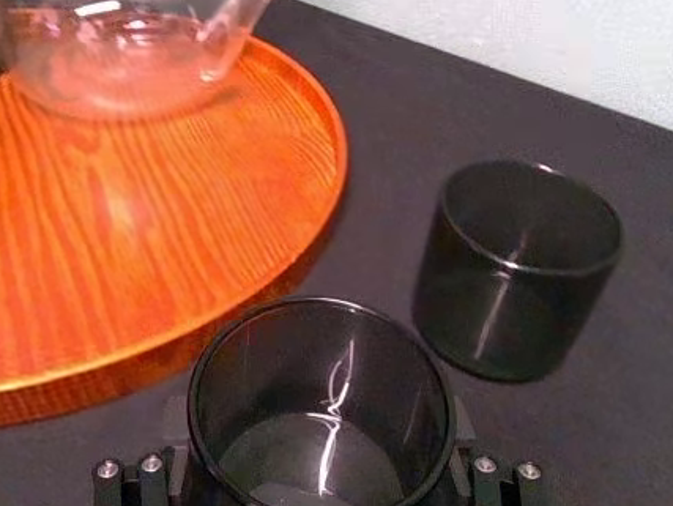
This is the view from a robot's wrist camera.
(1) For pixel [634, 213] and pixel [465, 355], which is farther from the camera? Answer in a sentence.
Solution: Pixel [634, 213] sits farther back.
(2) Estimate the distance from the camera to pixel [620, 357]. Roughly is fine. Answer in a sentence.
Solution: Pixel [620, 357] sits about 254 mm away.
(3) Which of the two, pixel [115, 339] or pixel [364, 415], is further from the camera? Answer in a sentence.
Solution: It would be pixel [115, 339].
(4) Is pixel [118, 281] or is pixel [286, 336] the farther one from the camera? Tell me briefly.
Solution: Pixel [118, 281], I'd say.
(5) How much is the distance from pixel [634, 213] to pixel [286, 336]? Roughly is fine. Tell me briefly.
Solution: Just about 224 mm.
